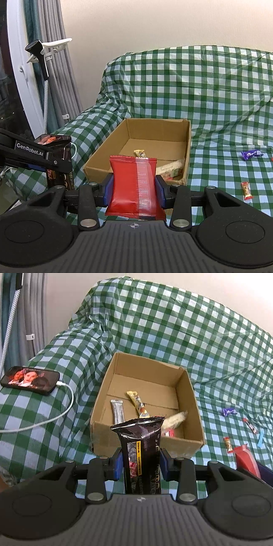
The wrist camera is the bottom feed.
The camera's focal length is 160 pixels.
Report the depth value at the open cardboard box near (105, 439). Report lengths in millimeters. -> 353 mm
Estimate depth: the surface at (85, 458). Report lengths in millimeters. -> 391 mm
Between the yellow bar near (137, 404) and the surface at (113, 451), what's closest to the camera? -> the surface at (113, 451)
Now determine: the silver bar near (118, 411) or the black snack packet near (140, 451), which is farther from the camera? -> the silver bar
